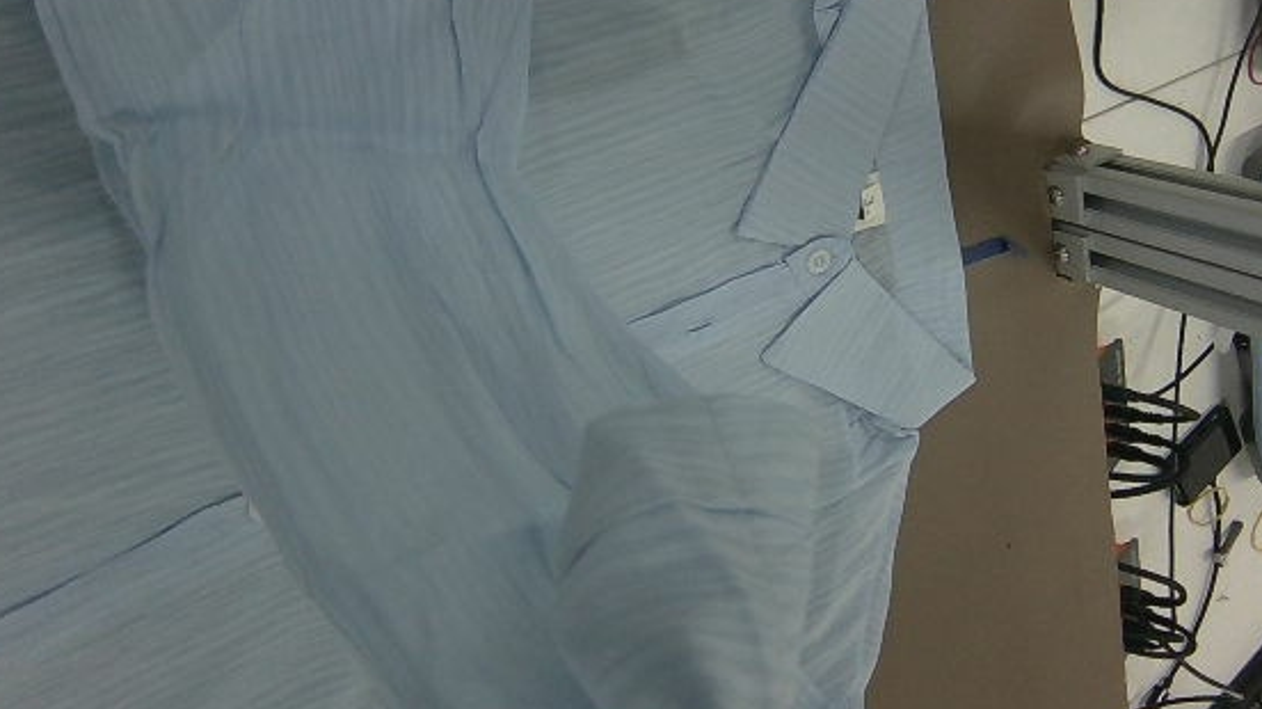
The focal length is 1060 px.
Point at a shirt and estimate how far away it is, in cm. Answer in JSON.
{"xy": [284, 8], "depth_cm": 36.0}
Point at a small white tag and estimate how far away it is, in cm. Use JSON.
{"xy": [874, 202], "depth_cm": 49.7}
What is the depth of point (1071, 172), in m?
0.53
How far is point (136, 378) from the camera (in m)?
0.37
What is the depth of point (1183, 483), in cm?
82.4
